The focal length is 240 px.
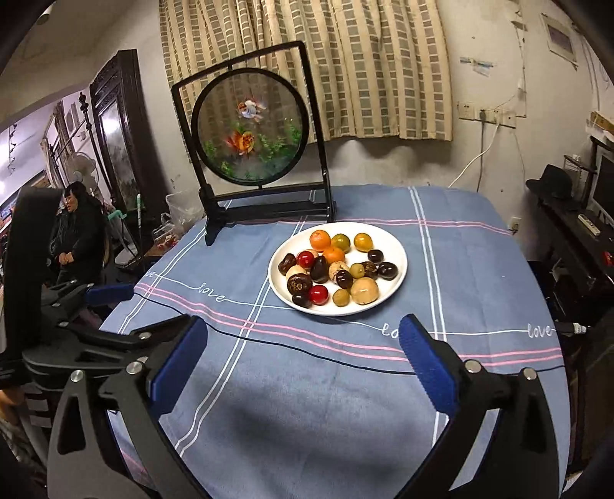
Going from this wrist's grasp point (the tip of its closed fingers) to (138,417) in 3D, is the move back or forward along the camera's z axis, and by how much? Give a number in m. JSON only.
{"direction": "back", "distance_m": 0.088}

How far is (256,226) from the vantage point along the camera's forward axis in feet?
2.13

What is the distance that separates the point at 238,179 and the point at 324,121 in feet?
1.93

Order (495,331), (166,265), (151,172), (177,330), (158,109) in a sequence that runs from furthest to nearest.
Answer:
(151,172) > (158,109) > (166,265) > (495,331) > (177,330)

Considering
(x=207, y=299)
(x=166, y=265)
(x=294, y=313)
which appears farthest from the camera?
(x=166, y=265)

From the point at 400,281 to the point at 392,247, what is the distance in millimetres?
104

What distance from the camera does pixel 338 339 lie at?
33.4 centimetres

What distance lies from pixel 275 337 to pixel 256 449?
0.18 m

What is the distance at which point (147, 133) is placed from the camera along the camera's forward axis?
1.23 m

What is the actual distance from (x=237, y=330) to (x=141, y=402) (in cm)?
34.8

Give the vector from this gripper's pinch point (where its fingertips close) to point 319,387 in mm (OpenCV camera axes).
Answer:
(19, 145, 148)

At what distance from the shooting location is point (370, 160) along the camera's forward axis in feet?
3.58

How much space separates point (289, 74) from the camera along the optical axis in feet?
2.53

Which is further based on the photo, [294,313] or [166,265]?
[166,265]

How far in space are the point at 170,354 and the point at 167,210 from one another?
5.815ft

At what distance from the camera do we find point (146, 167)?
1.31 meters

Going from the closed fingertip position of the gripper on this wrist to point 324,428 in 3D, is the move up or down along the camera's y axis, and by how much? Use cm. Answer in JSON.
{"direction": "down", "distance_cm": 17.9}

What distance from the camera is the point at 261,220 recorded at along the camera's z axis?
0.67 m

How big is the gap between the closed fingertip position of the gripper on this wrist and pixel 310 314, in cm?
26.2

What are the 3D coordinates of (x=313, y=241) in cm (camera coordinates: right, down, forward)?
(2.0, -2.0, 48.8)

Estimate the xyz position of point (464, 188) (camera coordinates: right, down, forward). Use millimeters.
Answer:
(805, -313, 952)

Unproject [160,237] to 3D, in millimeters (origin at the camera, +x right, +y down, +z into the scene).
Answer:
(-917, -88, 1303)

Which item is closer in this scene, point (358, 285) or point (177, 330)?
point (177, 330)

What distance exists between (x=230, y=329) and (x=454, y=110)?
121.0cm

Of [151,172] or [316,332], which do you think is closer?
[316,332]

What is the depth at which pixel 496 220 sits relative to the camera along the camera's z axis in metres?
0.46

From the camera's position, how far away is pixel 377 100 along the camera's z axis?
0.82 m
